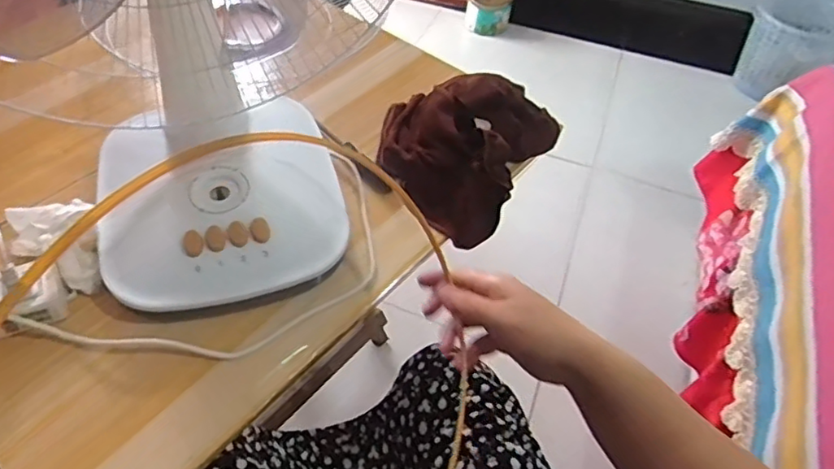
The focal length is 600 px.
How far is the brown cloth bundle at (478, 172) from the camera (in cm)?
71.9
